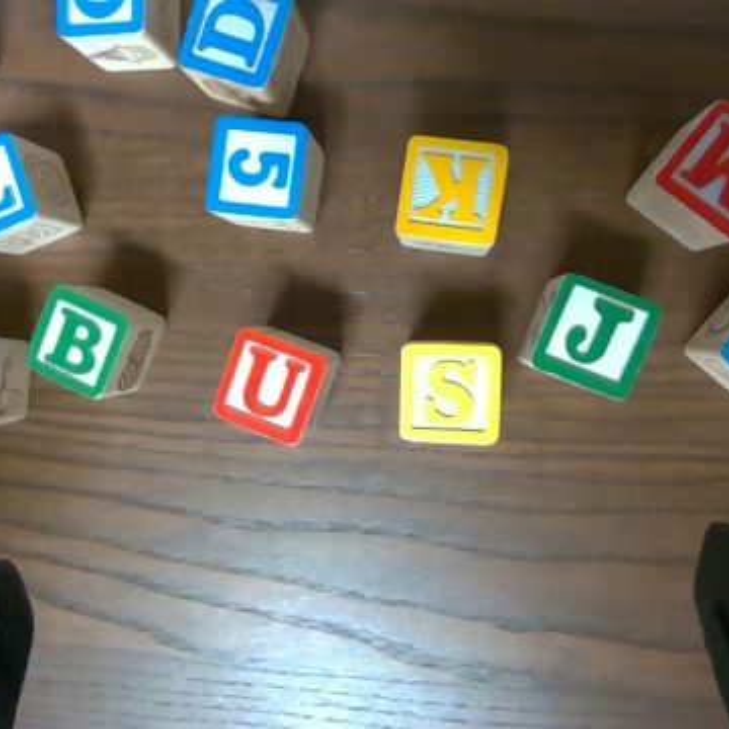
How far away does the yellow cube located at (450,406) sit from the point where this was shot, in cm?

19.9

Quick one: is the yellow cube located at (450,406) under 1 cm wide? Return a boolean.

False

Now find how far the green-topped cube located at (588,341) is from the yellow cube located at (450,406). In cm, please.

4.4

